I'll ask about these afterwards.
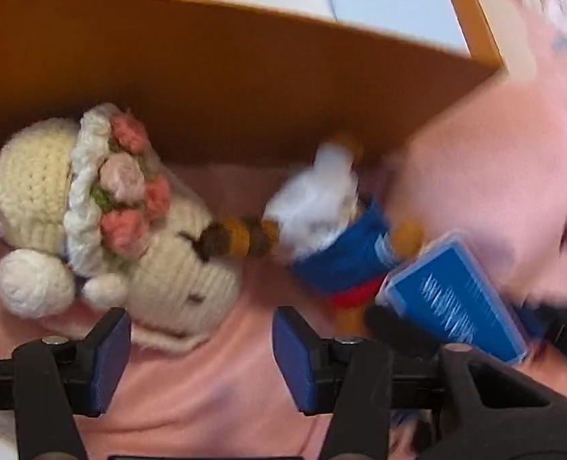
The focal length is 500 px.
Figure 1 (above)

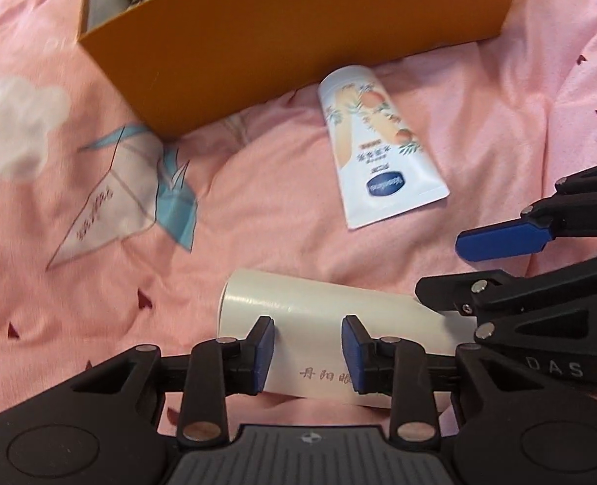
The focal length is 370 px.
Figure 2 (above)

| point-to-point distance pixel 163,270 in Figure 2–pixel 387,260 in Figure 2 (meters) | 0.137 |
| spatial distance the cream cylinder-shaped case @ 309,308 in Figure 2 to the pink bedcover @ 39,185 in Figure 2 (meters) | 0.178 |
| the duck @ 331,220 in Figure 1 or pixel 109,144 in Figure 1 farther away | duck @ 331,220 in Figure 1 |
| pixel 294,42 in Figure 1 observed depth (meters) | 0.172 |
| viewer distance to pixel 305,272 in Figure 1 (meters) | 0.231 |
